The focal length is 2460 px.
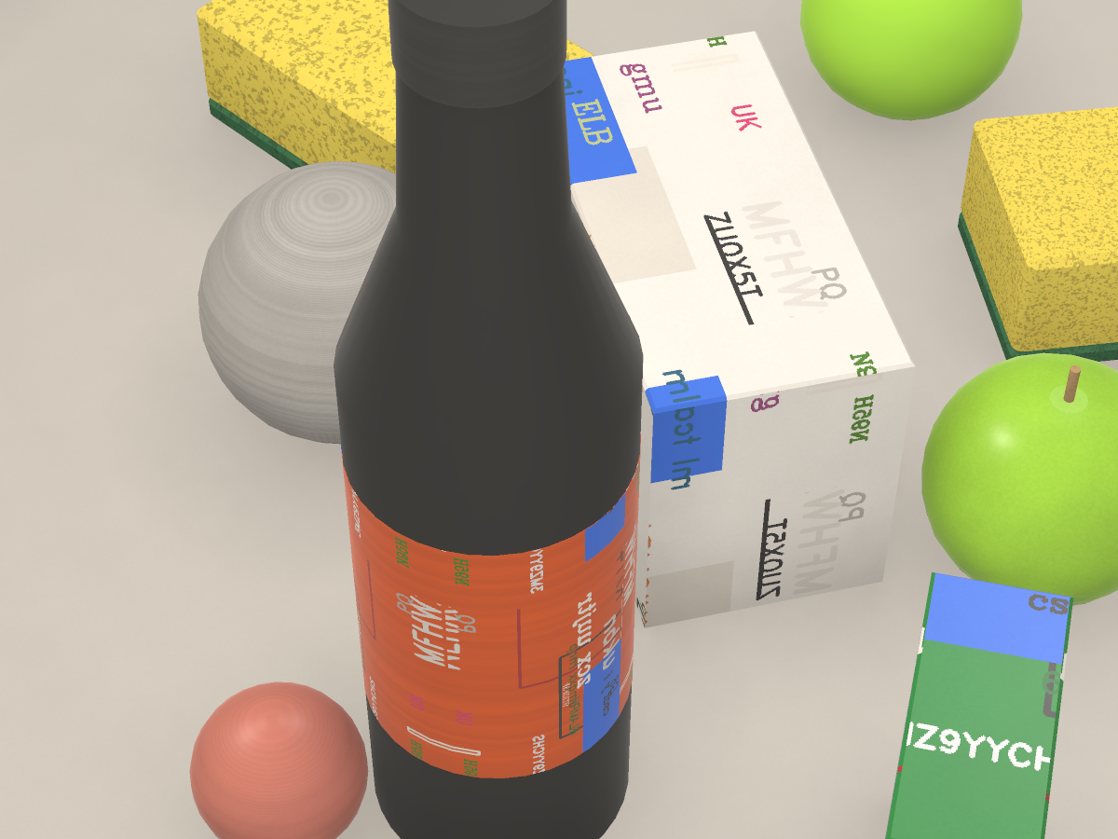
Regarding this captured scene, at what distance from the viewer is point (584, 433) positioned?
18.07 inches

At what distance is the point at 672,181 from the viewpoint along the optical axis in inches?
23.58

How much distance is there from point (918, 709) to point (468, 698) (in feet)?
0.30

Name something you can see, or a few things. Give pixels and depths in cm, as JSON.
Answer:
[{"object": "box", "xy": [738, 330], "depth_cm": 56.4}]

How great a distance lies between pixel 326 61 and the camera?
0.69 meters

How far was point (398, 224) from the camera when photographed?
444 millimetres

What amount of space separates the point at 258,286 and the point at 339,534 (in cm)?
6.9

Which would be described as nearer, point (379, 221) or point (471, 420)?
point (471, 420)

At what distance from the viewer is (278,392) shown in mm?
608

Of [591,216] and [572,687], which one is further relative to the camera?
[591,216]

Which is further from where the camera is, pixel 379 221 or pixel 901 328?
pixel 901 328

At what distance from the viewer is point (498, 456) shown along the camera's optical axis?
1.490 feet

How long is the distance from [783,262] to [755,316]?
2.0cm

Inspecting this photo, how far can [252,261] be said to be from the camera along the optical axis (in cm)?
60.2

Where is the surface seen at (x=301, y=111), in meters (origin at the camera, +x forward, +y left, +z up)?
(0.696, 0.073, 0.087)

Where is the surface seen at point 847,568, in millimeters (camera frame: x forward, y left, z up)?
(607, -71, -37)

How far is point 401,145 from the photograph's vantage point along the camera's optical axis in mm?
428

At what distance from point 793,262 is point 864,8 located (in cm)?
14.4
